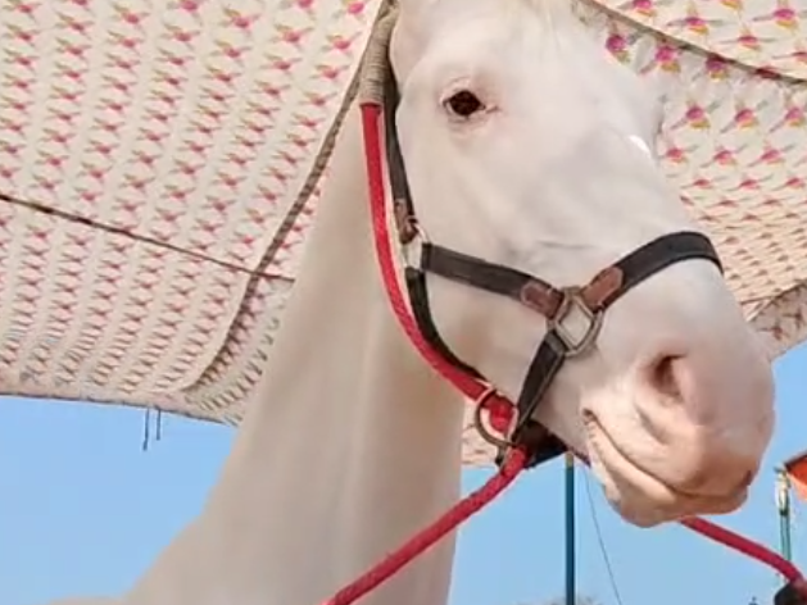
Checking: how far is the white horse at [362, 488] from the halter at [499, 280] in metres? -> 0.36 meters
